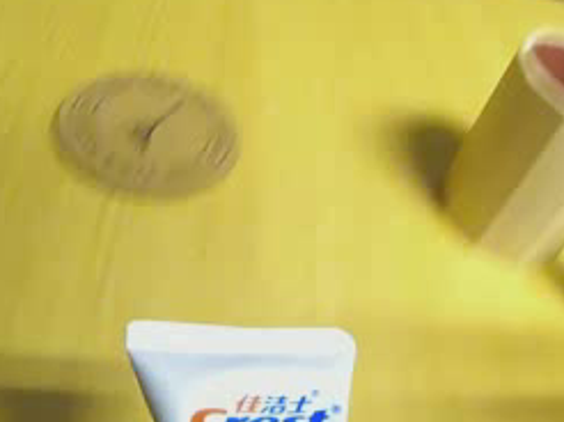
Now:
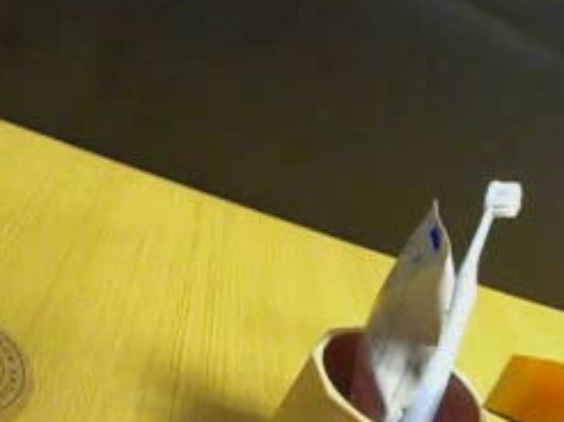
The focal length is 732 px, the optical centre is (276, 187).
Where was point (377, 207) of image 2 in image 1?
out of view
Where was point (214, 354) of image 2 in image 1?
[387, 91]
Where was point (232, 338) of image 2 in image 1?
[399, 75]
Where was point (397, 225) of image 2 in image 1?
out of view
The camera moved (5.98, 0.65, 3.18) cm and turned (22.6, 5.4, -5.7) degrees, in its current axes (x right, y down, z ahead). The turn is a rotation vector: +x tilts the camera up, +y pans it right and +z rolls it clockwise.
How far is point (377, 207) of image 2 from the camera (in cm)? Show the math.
In image 1: out of view, so can't triangulate
Depth ≈ 59.3 cm
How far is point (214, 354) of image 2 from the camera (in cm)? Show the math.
In image 1: (387, 91)
Lens distortion: too large to triangulate
Depth ≈ 40.9 cm
